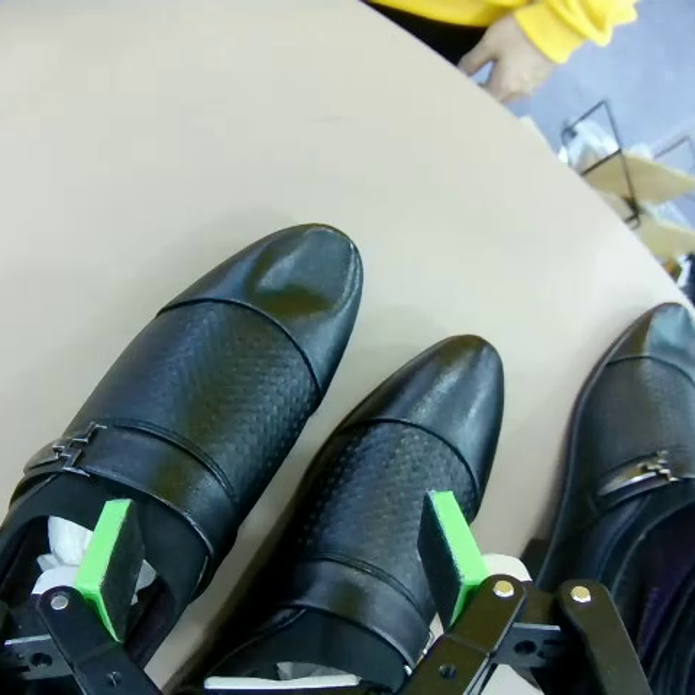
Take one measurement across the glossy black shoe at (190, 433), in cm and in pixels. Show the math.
Real size ~ 8.1 cm
Endpoints: (103, 379), (268, 481)
Size in the image = sqrt((268 - 103)**2 + (481 - 379)**2) = 194 px
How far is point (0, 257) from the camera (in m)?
0.253
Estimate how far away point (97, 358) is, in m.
0.255
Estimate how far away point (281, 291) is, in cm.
23.3
